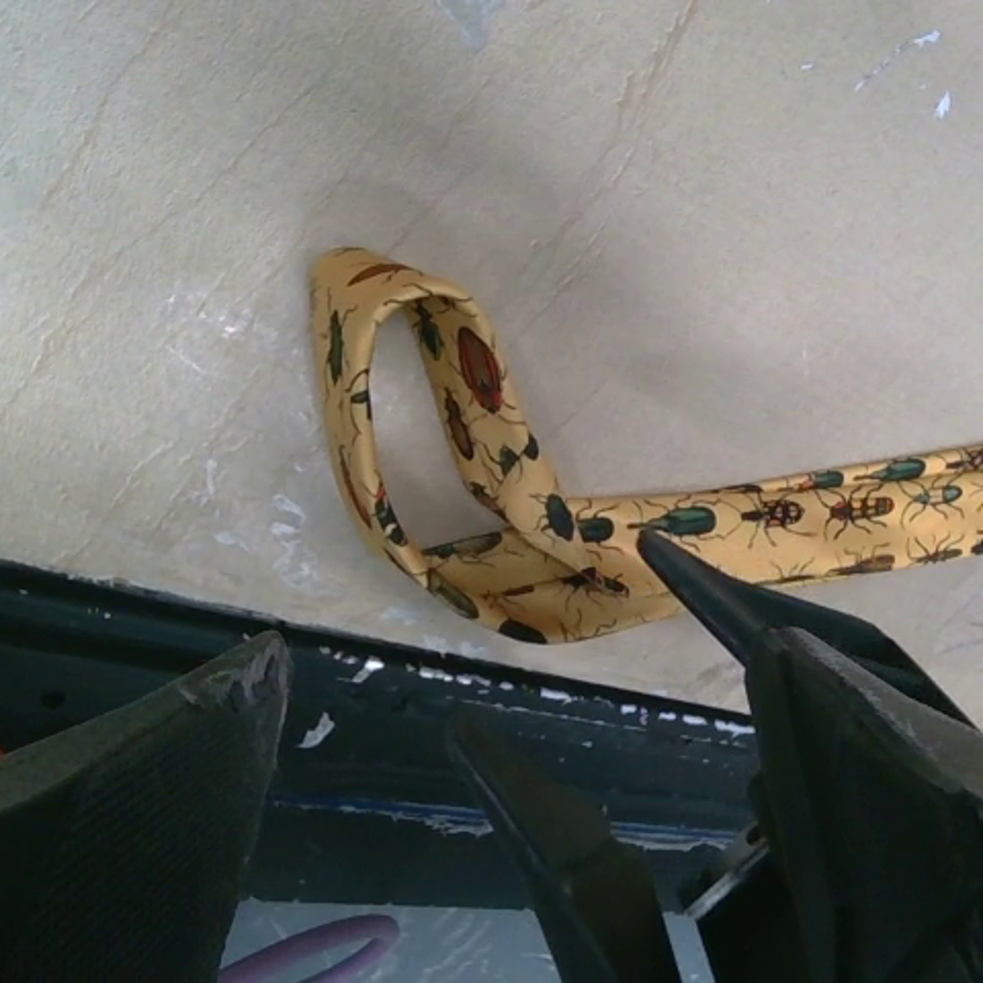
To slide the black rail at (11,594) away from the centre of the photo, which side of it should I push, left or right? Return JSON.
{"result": "right"}
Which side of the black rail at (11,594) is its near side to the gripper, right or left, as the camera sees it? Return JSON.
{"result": "right"}
